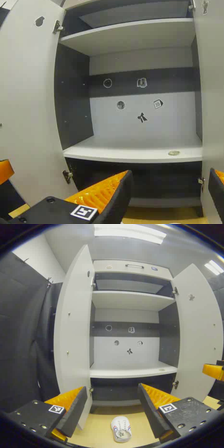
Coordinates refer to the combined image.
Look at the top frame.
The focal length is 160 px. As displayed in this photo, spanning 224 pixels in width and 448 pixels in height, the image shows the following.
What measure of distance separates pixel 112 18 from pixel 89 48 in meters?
0.207

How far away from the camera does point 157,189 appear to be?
467mm

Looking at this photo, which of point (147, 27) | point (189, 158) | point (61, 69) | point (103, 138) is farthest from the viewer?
point (103, 138)

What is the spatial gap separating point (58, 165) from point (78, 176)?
4.58 inches

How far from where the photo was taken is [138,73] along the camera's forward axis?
0.661 metres

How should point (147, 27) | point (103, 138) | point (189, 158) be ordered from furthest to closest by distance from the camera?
point (103, 138) → point (147, 27) → point (189, 158)

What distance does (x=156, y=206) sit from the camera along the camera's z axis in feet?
1.241

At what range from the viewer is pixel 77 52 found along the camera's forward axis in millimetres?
630

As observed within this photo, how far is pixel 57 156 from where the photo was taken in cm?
46.2

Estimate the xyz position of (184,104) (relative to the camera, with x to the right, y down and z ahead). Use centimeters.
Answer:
(30.6, -3.6, 60.3)

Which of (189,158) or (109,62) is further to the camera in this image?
(109,62)

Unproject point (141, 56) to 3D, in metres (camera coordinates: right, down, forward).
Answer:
(0.121, -0.287, 0.648)

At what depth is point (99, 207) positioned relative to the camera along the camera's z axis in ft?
0.298

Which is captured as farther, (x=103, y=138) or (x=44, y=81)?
(x=103, y=138)

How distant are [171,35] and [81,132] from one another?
55.9cm

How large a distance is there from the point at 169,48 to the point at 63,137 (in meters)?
0.597

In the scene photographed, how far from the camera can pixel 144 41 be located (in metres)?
0.548

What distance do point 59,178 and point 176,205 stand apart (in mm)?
368

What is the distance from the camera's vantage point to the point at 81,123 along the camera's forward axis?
2.140ft

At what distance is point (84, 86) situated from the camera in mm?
702

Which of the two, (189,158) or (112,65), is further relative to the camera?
(112,65)

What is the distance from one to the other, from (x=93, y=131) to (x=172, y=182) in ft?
1.456

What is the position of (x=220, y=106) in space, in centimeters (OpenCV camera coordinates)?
(17.3, -1.1, 20.2)
